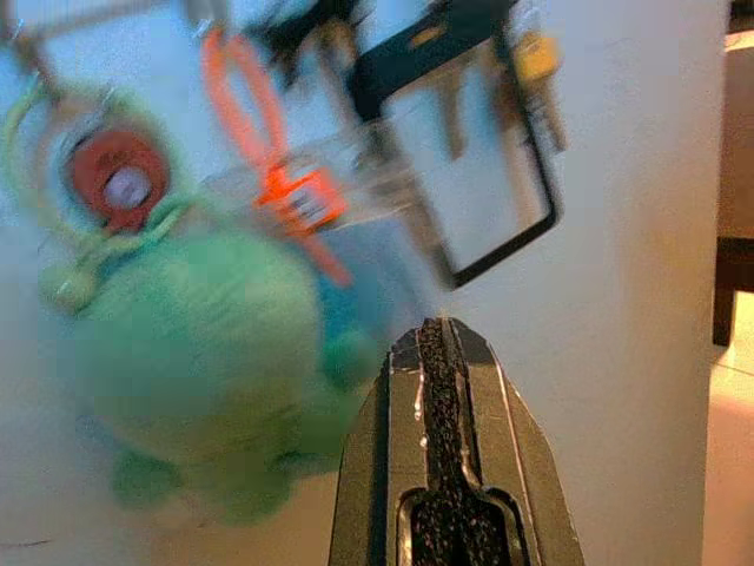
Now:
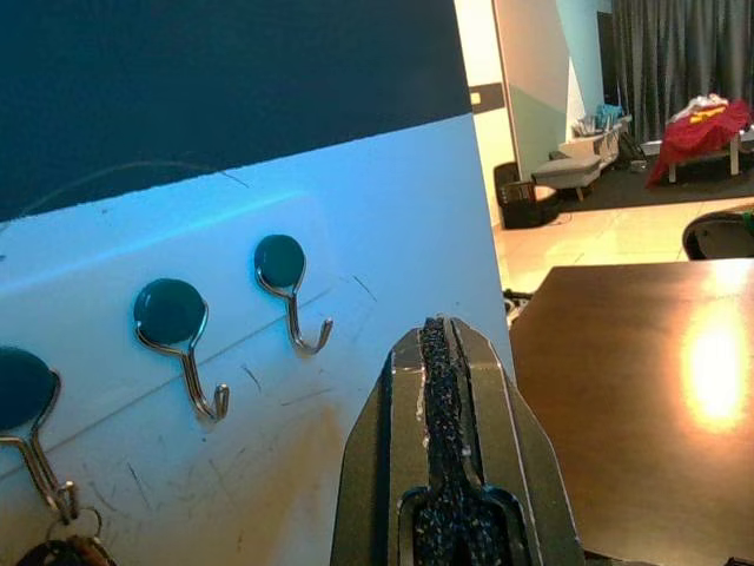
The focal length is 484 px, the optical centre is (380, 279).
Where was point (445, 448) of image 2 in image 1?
on the gripper
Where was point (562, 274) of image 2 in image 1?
out of view
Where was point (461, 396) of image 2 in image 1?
on the gripper
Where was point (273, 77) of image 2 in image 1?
out of view
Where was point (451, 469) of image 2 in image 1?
on the gripper
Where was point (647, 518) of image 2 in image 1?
out of view
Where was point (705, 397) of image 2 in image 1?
out of view
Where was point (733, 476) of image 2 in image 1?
out of view
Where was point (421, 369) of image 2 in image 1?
on the gripper
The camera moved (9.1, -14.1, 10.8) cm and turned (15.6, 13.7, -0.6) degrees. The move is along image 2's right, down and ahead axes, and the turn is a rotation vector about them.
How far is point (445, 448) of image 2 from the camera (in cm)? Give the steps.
Match in image 1: it moves with the camera, so can't triangulate
Estimated depth ≈ 7.1 cm
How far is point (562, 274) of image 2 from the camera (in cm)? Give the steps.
Match in image 1: out of view, so can't triangulate
Estimated depth ≈ 87.8 cm
